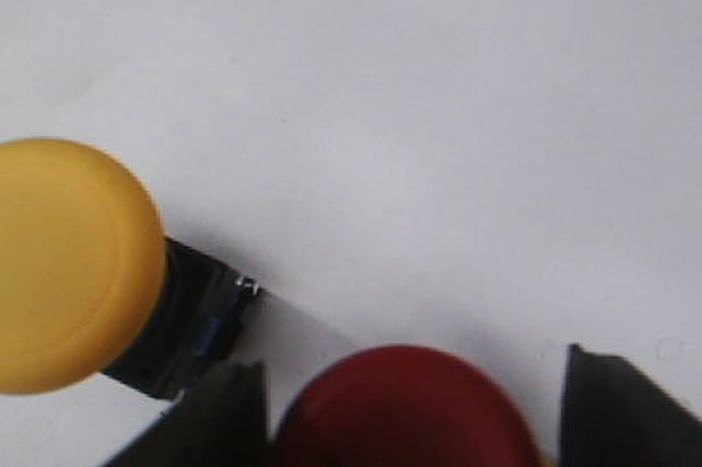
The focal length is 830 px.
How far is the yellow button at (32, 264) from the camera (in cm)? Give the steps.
Physical span ≈ 3.8 cm
Opposite edges: (32, 140), (32, 391)
Span in the image = 391 − 140 = 251 px
Distance from the camera = focal length × physical span ÷ span in the image = 830 × 3.8 ÷ 251 = 12.6 cm
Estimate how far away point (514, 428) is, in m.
0.117
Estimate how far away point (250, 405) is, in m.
0.111
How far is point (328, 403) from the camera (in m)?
0.117
